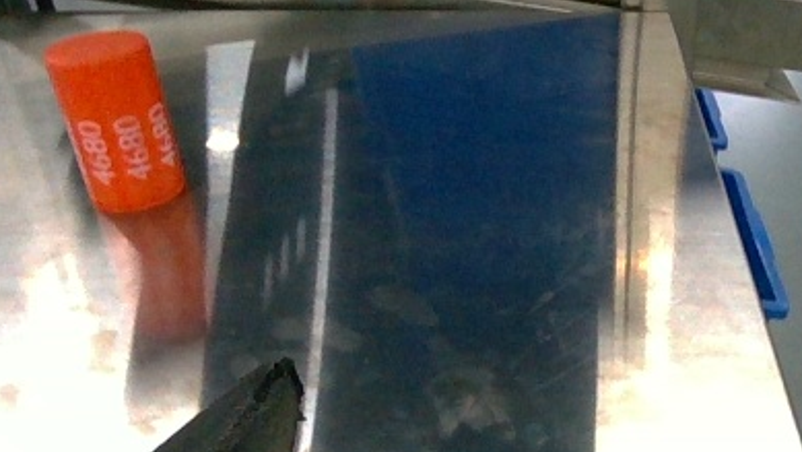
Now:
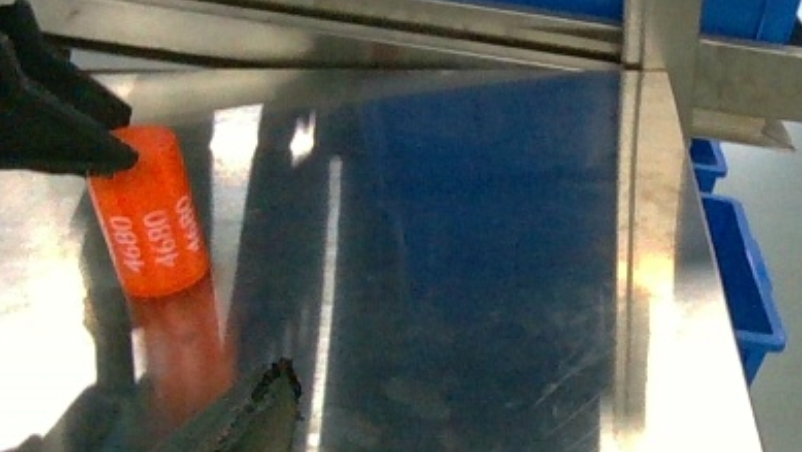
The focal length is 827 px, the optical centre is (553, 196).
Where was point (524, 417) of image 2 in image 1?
[519, 324]
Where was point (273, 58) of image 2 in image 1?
[261, 0]
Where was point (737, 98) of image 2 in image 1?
[740, 46]
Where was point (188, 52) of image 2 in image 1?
out of view
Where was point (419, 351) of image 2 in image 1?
[407, 263]
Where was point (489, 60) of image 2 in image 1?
[484, 3]
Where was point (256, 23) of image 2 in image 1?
out of view
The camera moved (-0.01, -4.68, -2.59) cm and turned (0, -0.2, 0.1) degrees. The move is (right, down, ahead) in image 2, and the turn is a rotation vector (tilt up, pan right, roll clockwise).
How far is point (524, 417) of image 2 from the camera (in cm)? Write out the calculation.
Same point in image 1: (519, 324)
Lens distortion: small
Corrected for the turn = (519, 324) rotated by (0, 0.2, -0.1) degrees = (522, 324)
Shift in y = 324 - 417 = -93 px
Pixels from centre = 324 - 196 = 128 px
Depth = (focal length * move down - pixels from centre * move ahead) / shift = (827 * (-4.68) - 128 * (-2.59)) / (-93) = (-3870.36 - (-331.52)) / (-93) = -3538.84 / (-93) = 38.1 cm
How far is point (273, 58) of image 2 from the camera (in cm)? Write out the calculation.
Same point in image 1: (261, 0)
Lens distortion: small
Corrected for the turn = (261, 0) rotated by (0, 0.2, -0.1) degrees = (264, 1)
Shift in y = 1 - 58 = -57 px
Pixels from centre = 1 - 196 = -195 px
Depth = (focal length * move down - pixels from centre * move ahead) / shift = (827 * (-4.68) - (-195) * (-2.59)) / (-57) = (-3870.36 - 505.05) / (-57) = -4375.41 / (-57) = 76.8 cm
